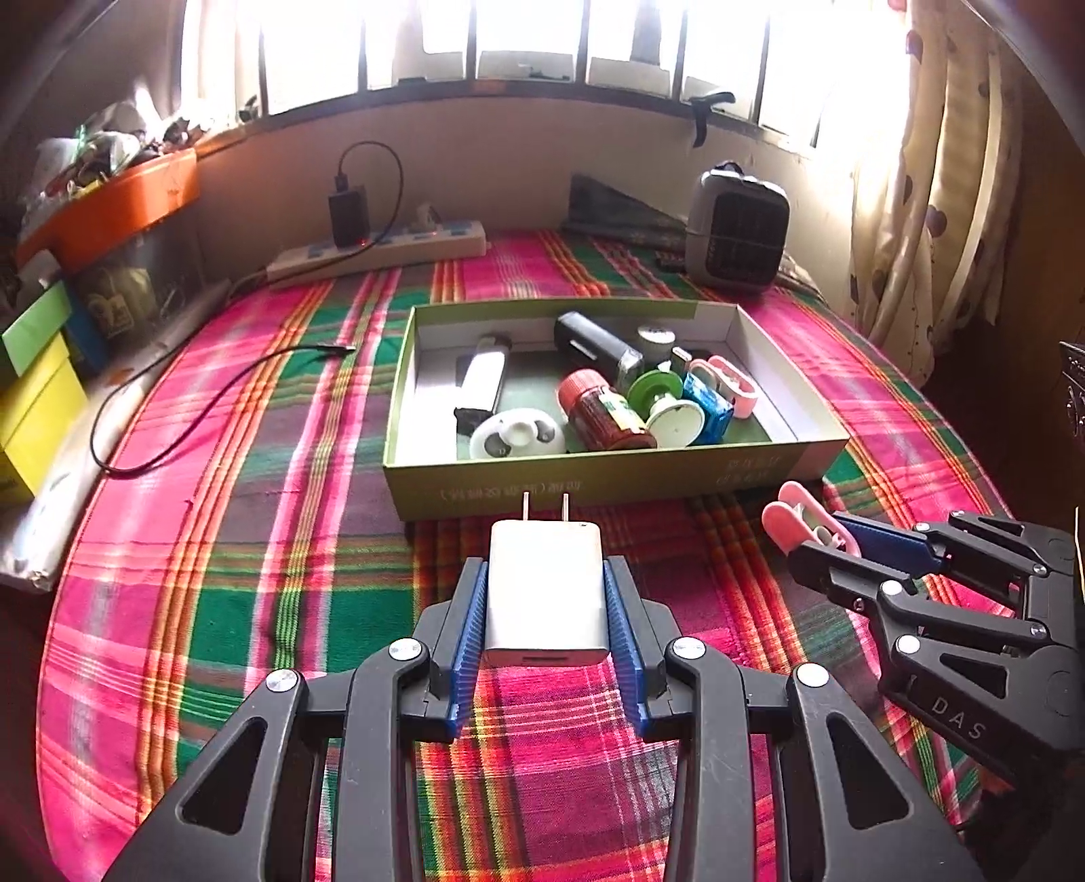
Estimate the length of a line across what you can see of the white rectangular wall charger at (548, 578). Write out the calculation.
Real span ≈ 3.1 cm
Edges: (488, 580), (604, 578)
Span in the image = sqrt((604 - 488)^2 + (580 - 578)^2) = 116 px
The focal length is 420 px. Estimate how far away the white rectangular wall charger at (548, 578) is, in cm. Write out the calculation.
Distance from the camera = focal length * real span / span in the image = 420 * 3.1 / 116 = 11.2 cm
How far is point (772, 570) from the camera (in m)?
0.172
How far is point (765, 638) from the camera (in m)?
0.148
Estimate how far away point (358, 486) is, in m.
0.194
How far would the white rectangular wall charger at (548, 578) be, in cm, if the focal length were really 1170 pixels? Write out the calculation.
Distance from the camera = focal length * real span / span in the image = 1170 * 3.1 / 116 = 31.3 cm
